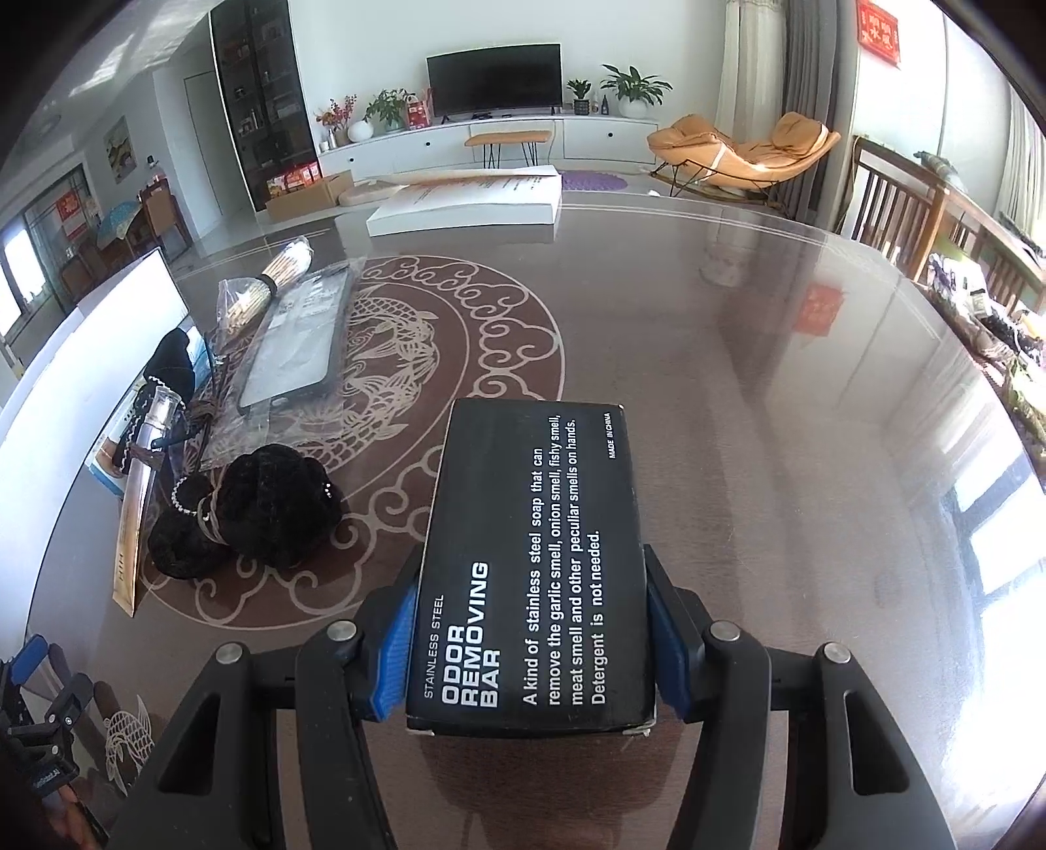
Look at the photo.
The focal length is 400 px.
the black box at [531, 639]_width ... 2.2 inches.
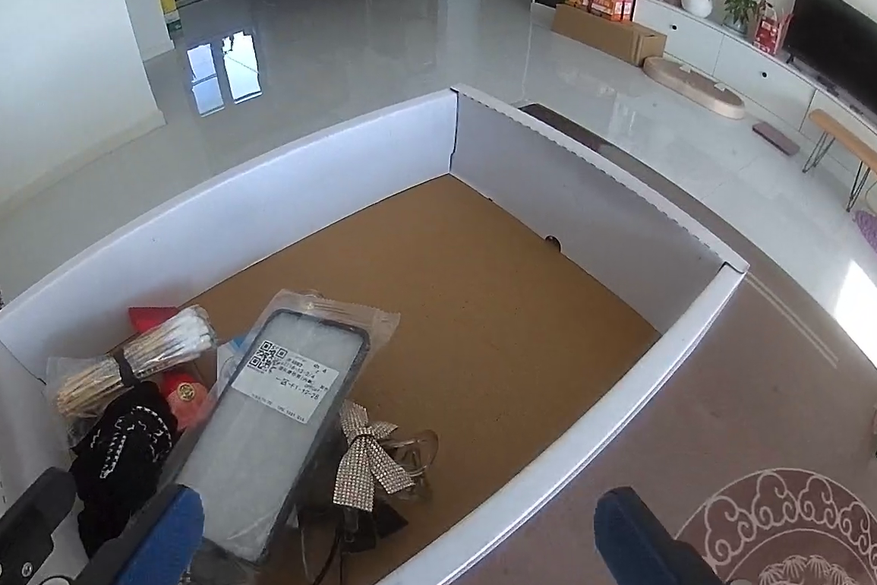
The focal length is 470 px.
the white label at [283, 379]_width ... 1.5 inches.
